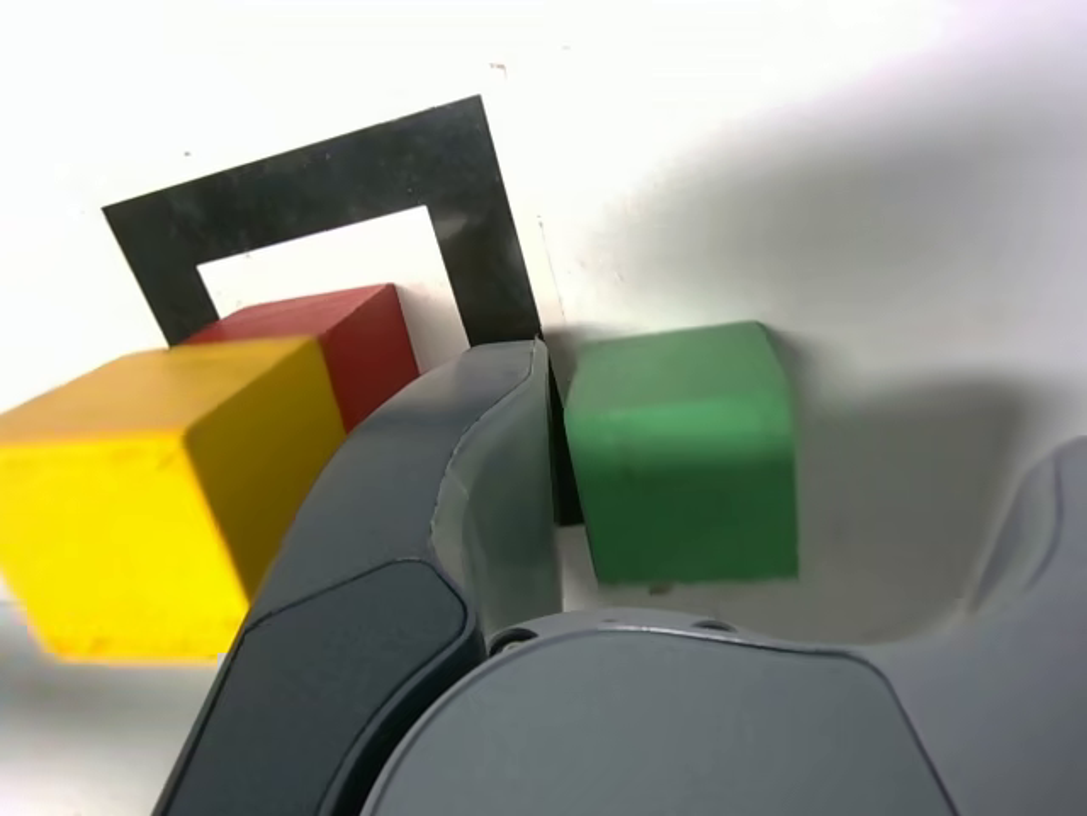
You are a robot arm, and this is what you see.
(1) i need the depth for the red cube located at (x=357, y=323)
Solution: 13.6 cm.
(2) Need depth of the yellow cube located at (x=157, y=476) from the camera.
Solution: 8.7 cm.
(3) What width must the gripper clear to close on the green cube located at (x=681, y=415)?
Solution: 3.9 cm.
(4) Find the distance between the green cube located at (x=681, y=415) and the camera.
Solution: 11.7 cm.
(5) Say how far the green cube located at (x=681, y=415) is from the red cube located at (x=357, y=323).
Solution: 6.8 cm.
